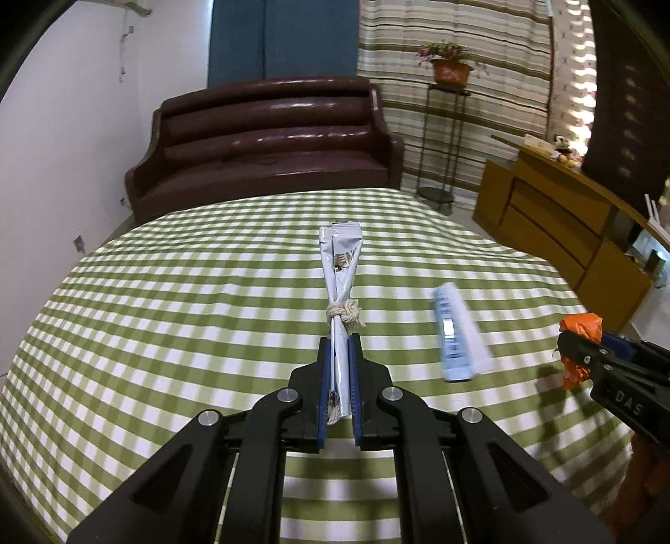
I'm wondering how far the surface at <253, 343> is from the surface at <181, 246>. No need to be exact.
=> 0.2 m.
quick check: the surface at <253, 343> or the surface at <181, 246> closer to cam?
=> The surface at <253, 343>.
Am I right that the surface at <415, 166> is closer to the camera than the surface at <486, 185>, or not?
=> No.
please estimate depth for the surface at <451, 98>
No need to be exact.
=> 1.3 m.
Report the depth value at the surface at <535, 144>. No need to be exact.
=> 1.0 m.
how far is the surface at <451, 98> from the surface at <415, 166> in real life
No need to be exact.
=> 0.7 m.
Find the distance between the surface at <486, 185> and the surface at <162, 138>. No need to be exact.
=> 2.4 m.
